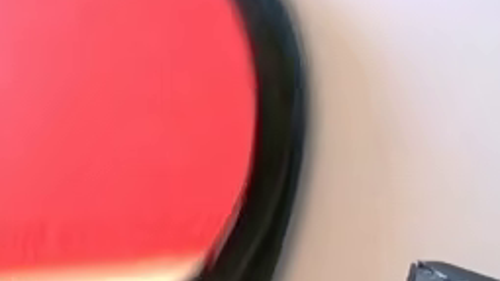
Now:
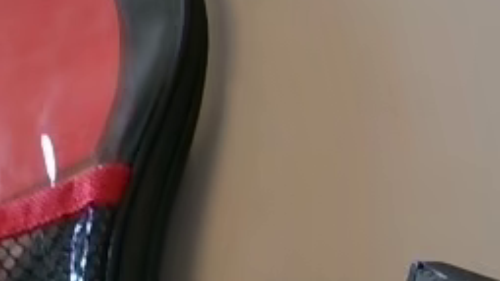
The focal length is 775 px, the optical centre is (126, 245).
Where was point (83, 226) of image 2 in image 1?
moved
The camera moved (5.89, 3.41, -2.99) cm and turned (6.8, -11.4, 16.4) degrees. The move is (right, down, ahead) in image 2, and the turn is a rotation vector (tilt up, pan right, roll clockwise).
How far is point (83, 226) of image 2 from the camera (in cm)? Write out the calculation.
Match in image 1: it moved, so can't triangulate
Estimated depth ≈ 21.1 cm
